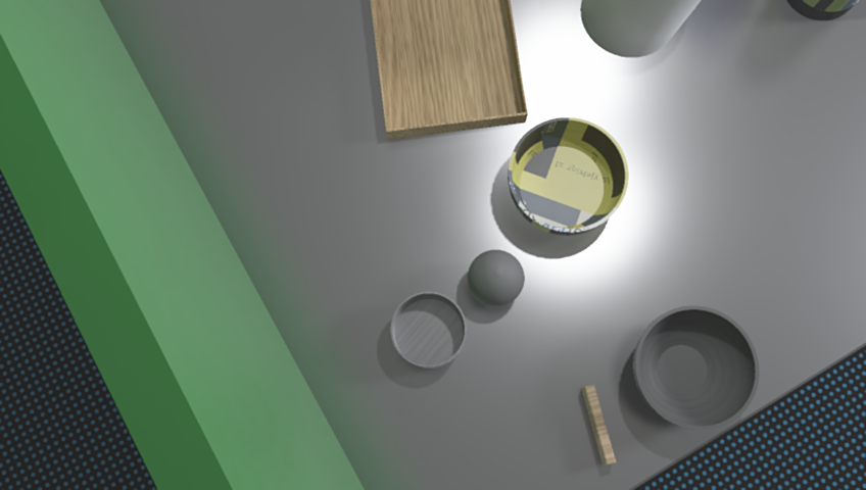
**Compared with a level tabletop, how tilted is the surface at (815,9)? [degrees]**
89

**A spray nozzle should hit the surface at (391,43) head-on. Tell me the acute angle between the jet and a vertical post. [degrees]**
0

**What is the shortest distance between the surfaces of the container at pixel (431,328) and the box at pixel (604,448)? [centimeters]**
8.8

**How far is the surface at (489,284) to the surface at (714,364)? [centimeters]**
16.9

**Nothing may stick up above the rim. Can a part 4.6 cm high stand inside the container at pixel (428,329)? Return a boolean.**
False

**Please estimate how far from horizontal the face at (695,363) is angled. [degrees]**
0

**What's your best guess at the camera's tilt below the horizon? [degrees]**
78

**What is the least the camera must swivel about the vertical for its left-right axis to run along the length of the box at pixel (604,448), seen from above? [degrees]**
76

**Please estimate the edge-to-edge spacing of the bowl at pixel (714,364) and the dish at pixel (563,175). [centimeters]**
7.3

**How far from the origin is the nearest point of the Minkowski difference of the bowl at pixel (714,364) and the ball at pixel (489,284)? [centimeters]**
8.5

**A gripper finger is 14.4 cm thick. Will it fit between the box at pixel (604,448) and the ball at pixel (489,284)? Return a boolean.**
False

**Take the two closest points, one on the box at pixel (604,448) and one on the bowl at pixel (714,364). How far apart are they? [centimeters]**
2.8

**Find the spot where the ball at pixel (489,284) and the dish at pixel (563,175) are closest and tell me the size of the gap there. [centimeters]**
2.6

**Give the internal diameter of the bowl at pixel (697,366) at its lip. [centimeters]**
7.6

